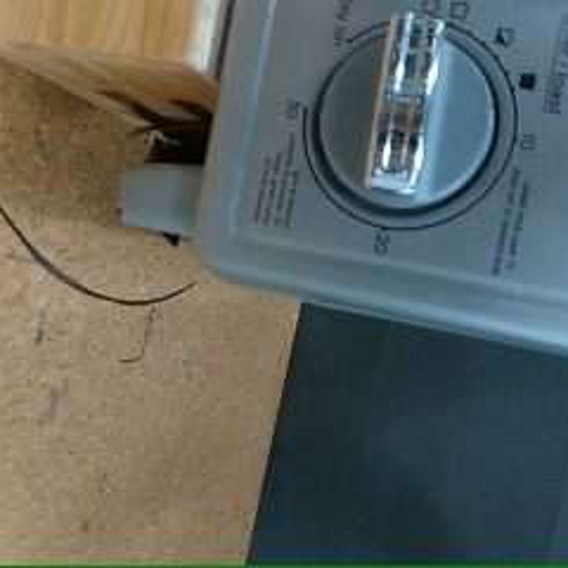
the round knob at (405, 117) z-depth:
13 cm
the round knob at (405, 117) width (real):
4 cm
